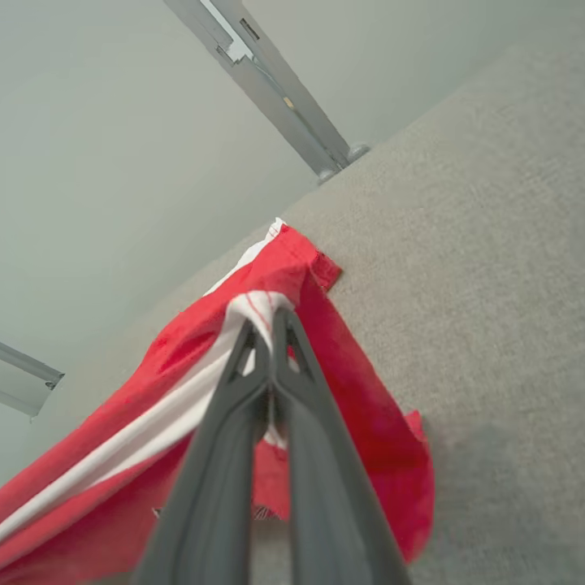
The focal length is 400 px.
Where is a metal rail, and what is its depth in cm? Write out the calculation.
Pixel: (266, 82)
Edge pixels: (245, 93), (283, 59)
Size in pixels = sqrt((283 - 245)**2 + (93 - 59)**2) = 51 px
True size ~ 7.5 cm
Distance = focal length * true size / size in pixels = 400 * 7.5 / 51 = 58.8 cm
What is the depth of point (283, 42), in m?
0.581
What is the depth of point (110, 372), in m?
0.534
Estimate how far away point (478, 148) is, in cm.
26.4
